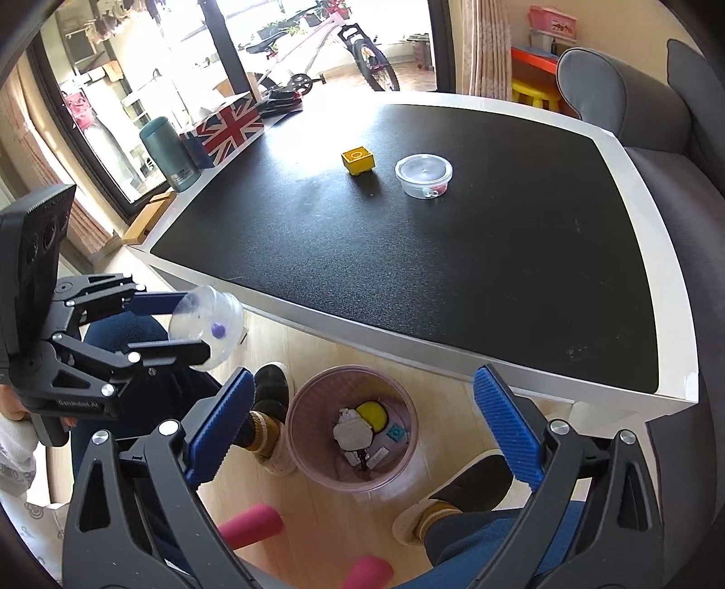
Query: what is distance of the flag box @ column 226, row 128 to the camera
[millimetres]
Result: 434 millimetres.
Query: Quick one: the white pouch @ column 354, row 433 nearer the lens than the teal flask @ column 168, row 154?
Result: No.
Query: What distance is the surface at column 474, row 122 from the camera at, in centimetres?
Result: 36.4 centimetres.
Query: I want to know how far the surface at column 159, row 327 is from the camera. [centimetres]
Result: 28.6 centimetres.
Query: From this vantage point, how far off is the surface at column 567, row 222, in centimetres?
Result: 22.5 centimetres.
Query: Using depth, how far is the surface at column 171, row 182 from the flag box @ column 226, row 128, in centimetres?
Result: 15.1 centimetres.
